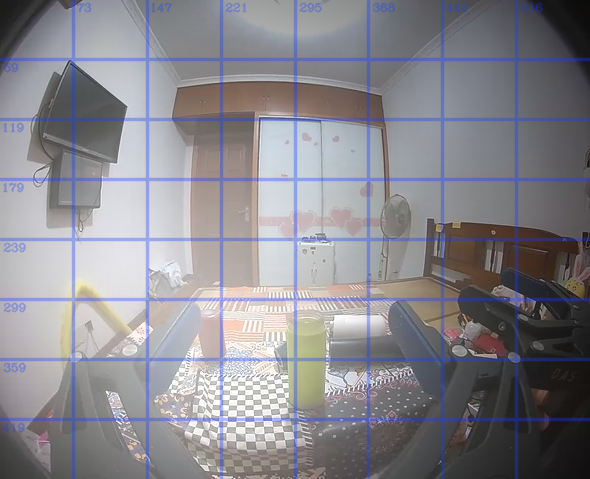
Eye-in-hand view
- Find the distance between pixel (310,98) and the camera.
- Its depth is about 2.24 m.
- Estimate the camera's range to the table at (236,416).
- 0.28 m, roughly.
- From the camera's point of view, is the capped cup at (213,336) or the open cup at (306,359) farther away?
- I'd go with the capped cup.
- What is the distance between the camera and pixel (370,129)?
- The depth is 2.37 m.
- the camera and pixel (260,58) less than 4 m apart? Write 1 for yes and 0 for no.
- 1
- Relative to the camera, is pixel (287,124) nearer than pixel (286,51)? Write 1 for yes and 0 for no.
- 0
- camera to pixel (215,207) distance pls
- Estimated at 2.82 m.
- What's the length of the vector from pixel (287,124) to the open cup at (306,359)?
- Just about 2.44 m.
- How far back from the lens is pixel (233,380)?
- Estimated at 0.38 m.
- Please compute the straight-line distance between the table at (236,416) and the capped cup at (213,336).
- Approximately 0.19 m.
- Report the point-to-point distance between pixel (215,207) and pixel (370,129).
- About 2.18 m apart.
